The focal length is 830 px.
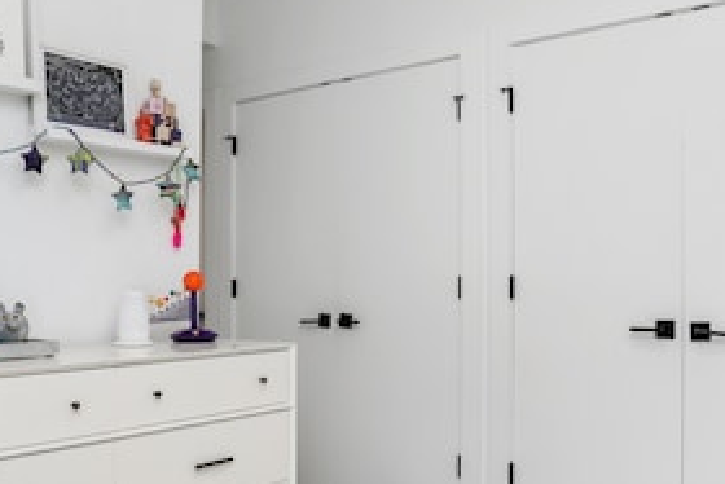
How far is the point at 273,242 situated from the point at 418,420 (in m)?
1.11

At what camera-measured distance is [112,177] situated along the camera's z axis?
2664mm

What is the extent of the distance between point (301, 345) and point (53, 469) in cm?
201

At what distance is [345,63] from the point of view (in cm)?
373

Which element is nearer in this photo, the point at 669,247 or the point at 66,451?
the point at 66,451

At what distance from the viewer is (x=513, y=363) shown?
3203 mm

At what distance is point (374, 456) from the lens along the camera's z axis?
3.59 metres

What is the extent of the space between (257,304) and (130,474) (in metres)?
1.95

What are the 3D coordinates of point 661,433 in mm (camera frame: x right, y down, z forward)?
(1023, 664, 2874)

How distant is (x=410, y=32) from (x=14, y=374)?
2.29m

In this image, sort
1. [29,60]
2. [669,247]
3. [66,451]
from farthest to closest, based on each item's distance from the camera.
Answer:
1. [669,247]
2. [29,60]
3. [66,451]

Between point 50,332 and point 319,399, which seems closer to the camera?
point 50,332

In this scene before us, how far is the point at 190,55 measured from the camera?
9.69 ft

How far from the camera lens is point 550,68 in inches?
125

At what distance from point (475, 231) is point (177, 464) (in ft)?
5.21

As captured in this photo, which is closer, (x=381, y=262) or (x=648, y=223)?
(x=648, y=223)

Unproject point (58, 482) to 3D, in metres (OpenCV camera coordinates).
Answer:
(-0.72, 0.57, 1.91)

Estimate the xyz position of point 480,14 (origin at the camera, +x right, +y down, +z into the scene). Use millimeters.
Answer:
(453, -879, 3367)

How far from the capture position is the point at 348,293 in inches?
145

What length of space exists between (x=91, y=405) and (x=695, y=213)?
6.64ft

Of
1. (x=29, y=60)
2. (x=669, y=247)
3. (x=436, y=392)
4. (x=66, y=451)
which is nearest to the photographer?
(x=66, y=451)

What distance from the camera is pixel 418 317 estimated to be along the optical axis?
3.48 m

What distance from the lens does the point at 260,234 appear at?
400 centimetres
